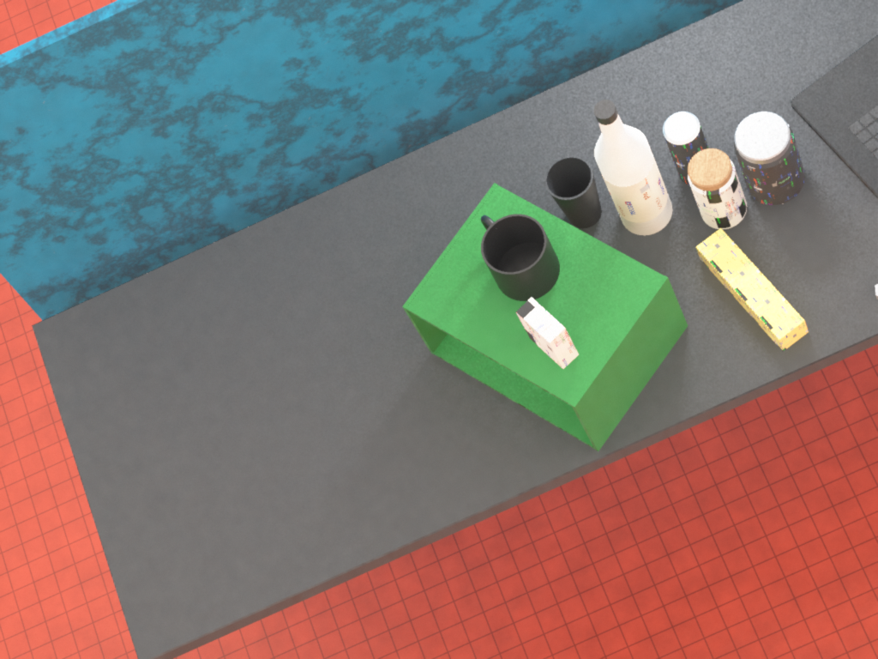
1. In the actual world, the surface at (640, 459) is how far from the jar at (769, 158) (cm)? Digits only.
113
2. Camera-to-box at (547, 333) range (cm)? Digits only.
365
3. Compared with the bottle at (630, 173), is the surface at (828, 372) farther from the camera? Answer yes or no.
Yes
4. The surface at (58, 390) and the surface at (640, 459): which of them is farther from the lens?
surface at (640, 459)
5. How far away does the jar at (769, 158) sit from the point where this was shot (cm)? Digits only.
380
6. The surface at (419, 583) and the can at (683, 140): which one is nearer to the camera?
can at (683, 140)
7. How far away does the surface at (688, 509) sit from the point where this was shot (cm)? Digits only.
476
8. What is the depth value of the surface at (343, 51) (cm)? Digits only.
398
